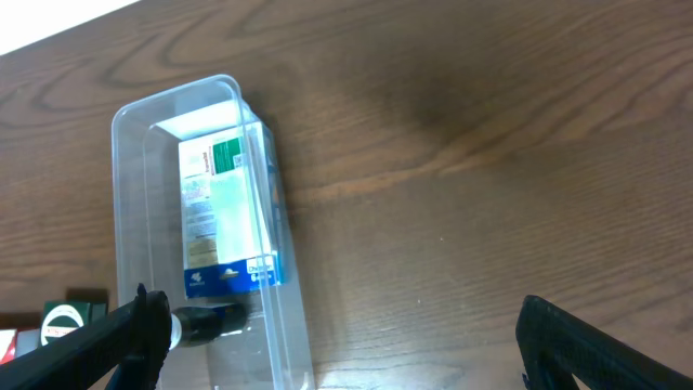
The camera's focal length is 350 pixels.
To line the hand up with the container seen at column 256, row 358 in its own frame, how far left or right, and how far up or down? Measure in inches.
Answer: 3.5 left, 9.0 down
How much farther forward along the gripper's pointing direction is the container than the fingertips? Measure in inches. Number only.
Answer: 7.2
